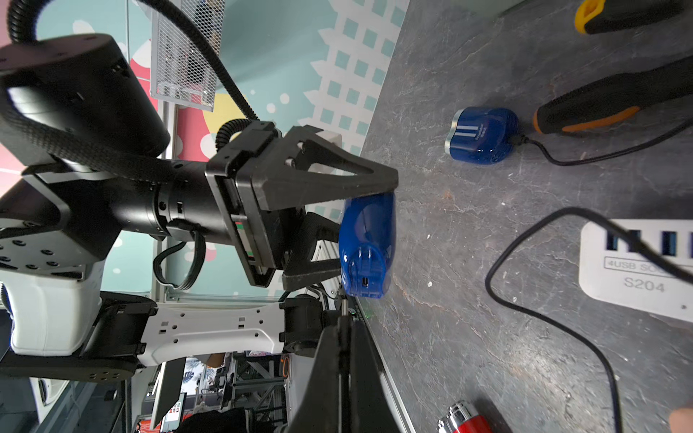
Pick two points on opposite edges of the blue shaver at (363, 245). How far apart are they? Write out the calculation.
Actual span ≈ 3.2 cm
Endpoints: (339, 245), (394, 245)
Apparent span = 394 − 339 = 55 px
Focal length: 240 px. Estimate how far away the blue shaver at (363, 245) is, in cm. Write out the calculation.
Distance from the camera = focal length × actual span / apparent span = 240 × 3.2 / 55 = 14.0 cm
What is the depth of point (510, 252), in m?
0.235
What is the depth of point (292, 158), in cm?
14.6
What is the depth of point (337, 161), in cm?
16.4
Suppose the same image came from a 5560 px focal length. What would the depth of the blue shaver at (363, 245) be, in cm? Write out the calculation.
Distance from the camera = focal length × actual span / apparent span = 5560 × 3.2 / 55 = 323.5 cm
